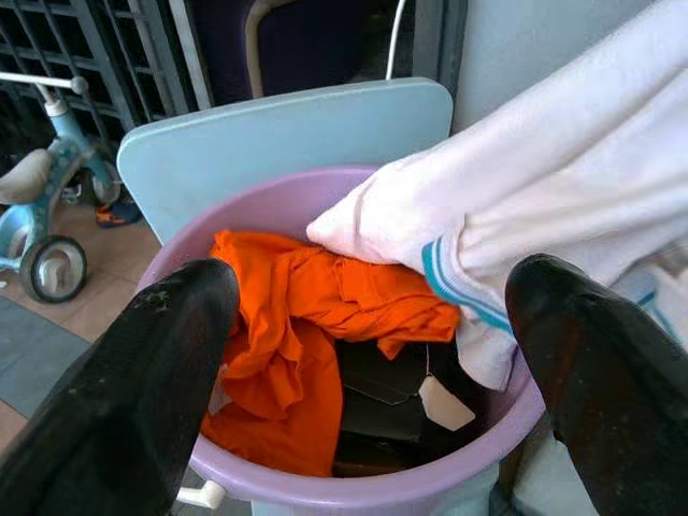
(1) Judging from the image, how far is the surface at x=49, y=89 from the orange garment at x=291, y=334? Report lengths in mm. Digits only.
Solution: 1184
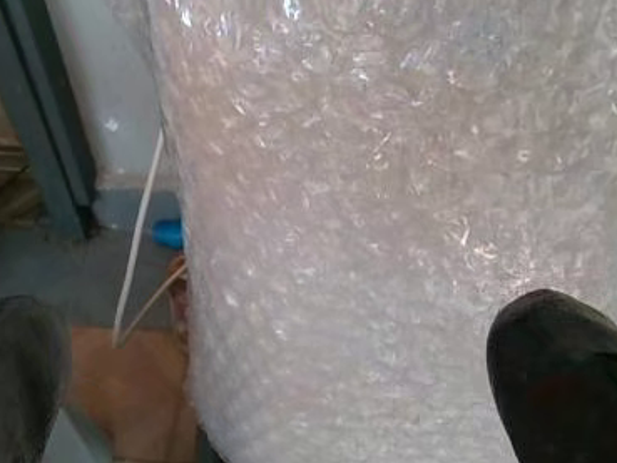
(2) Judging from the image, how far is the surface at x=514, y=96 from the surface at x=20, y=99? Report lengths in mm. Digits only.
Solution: 804
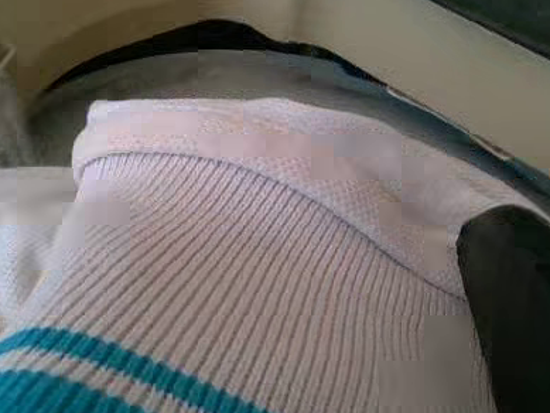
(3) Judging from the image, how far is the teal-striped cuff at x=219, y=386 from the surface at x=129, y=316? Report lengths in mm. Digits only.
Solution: 12
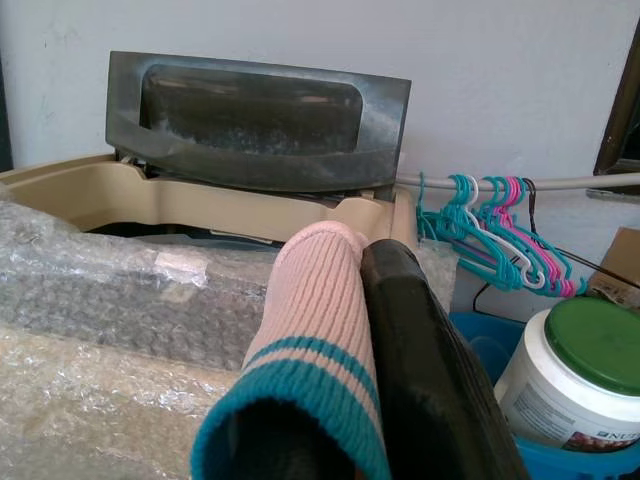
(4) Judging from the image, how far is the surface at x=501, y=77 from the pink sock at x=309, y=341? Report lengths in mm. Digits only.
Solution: 695
